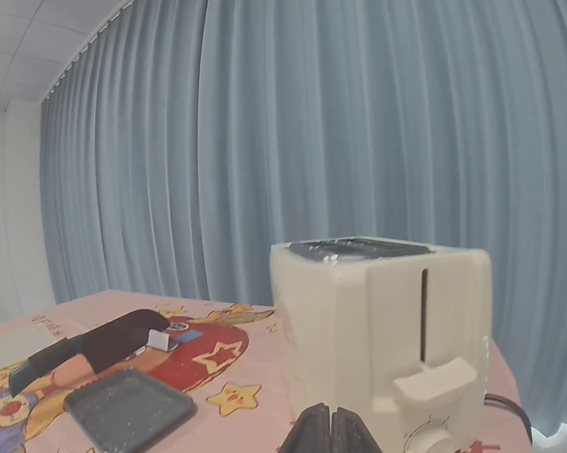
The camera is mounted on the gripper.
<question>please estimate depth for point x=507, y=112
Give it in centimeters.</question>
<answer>That's 69.9 cm.</answer>
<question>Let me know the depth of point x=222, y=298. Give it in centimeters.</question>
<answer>Maybe 129.9 cm.</answer>
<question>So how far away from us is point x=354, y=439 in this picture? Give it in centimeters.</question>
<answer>Looks like 6.2 cm.</answer>
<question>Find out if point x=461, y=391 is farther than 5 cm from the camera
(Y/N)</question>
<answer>Y</answer>
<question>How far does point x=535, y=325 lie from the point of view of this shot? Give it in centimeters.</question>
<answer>Somewhere near 65.8 cm.</answer>
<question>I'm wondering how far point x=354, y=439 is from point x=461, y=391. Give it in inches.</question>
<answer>Roughly 3.6 in in a straight line.</answer>
